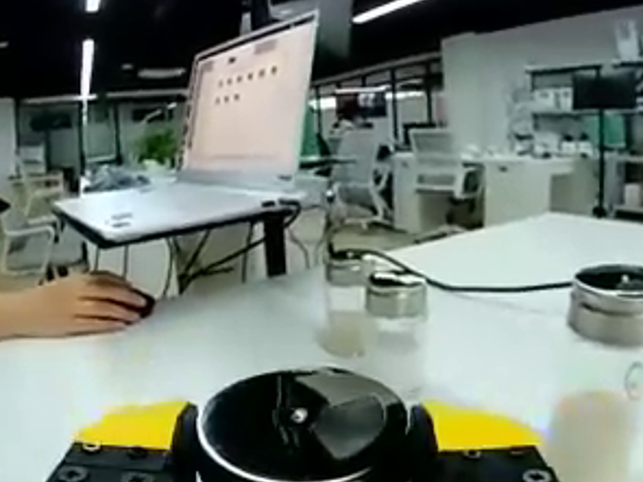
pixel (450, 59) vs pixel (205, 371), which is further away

Pixel (450, 59), it's more distant.

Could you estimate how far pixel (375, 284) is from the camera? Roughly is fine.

I'd estimate 33 centimetres.

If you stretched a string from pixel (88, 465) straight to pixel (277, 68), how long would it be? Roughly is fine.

Around 61 centimetres.

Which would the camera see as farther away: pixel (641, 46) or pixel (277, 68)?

The farther one is pixel (641, 46).

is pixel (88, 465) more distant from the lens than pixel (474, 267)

No

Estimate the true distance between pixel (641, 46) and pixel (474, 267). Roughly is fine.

Approximately 502 centimetres.

